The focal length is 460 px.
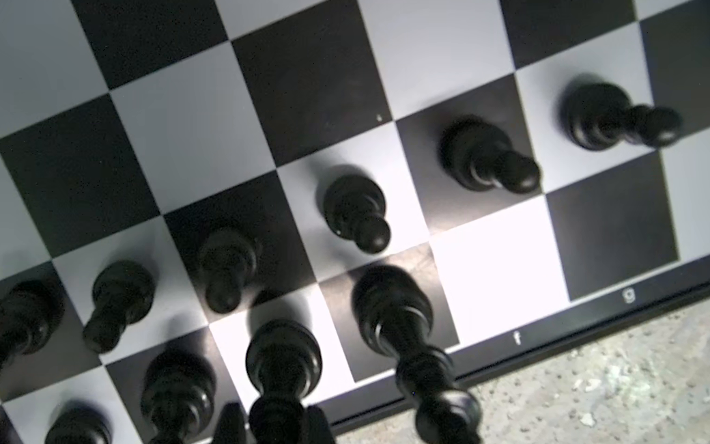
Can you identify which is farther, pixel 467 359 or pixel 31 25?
pixel 467 359

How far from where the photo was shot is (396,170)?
121 millimetres

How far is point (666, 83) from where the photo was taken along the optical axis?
130 millimetres

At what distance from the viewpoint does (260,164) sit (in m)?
0.113

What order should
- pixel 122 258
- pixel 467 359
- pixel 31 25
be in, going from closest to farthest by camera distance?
1. pixel 31 25
2. pixel 122 258
3. pixel 467 359

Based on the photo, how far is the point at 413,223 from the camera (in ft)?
0.417

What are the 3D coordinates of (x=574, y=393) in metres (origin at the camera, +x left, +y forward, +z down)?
(-0.070, 0.178, 0.052)

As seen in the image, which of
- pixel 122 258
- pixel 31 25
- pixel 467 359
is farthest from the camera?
pixel 467 359

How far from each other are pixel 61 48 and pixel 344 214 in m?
0.077

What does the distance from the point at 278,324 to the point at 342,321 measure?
20 mm

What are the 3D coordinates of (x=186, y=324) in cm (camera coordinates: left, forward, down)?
(4.7, 12.3, 2.6)

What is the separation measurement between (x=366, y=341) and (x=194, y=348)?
0.047 metres

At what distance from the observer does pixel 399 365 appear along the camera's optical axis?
10.8 cm

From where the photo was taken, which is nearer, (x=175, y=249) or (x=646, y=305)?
(x=175, y=249)

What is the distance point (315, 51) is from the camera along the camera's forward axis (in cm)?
10.8

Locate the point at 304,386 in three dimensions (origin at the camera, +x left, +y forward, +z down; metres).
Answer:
(0.013, 0.113, 0.036)

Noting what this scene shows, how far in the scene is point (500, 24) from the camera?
0.116 metres

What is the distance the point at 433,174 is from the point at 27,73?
0.103 meters

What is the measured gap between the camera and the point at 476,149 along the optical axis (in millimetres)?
116

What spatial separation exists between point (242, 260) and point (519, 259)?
0.075m

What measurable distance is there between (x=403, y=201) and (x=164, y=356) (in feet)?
0.249

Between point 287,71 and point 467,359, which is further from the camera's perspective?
point 467,359

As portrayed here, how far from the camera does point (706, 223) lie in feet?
0.477
